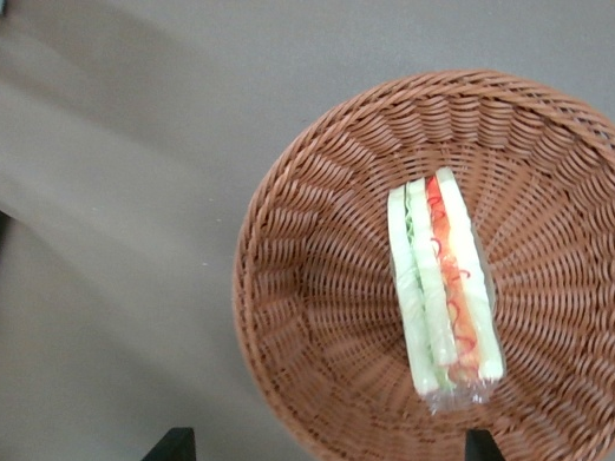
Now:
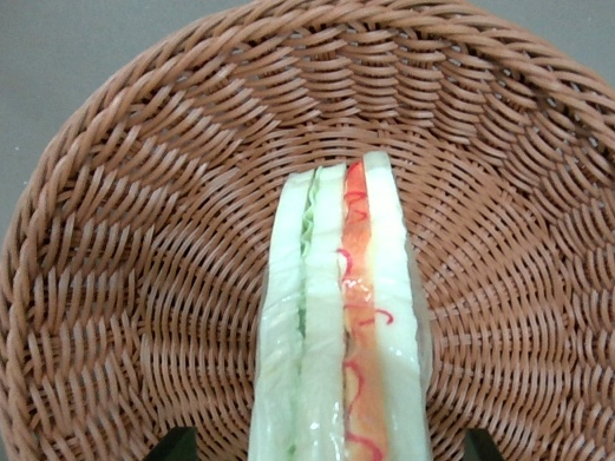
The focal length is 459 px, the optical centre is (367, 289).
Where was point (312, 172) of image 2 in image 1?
[403, 187]
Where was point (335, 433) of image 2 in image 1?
[451, 334]
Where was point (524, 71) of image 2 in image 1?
[532, 107]
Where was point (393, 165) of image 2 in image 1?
[455, 172]
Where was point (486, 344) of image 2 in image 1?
[533, 280]
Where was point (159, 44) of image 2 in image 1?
[306, 131]
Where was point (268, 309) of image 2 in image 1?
[400, 278]
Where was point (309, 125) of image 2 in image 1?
[395, 153]
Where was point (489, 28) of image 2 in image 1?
[507, 83]
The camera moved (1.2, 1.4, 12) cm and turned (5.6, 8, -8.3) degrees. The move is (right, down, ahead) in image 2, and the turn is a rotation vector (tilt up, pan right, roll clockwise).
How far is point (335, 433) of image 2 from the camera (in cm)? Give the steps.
In image 1: (451, 334)
Lens distortion: small
Without the rotation = (451, 334) rotated by (-5.6, -8, 8.3) degrees = (376, 386)
Parallax in y = 386 - 433 = -47 px
Pixels from centre = 386 - 289 = 97 px
Depth = (focal length * move down - pixels from centre * move ahead) / parallax = (459 * 1.4 - 97 * 12) / (-47) = (642.6 - 1164) / (-47) = -521.4 / (-47) = 11.1 cm
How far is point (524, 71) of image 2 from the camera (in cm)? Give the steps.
In image 1: (532, 107)
Lens distortion: small
Without the rotation = (532, 107) rotated by (-5.6, -8, 8.3) degrees = (478, 182)
Parallax in y = 182 - 71 = 111 px
Pixels from centre = 182 - 289 = -107 px
Depth = (focal length * move down - pixels from centre * move ahead) / parallax = (459 * 1.4 - (-107) * 12) / 111 = (642.6 - (-1284)) / 111 = 1926.6 / 111 = 17.4 cm
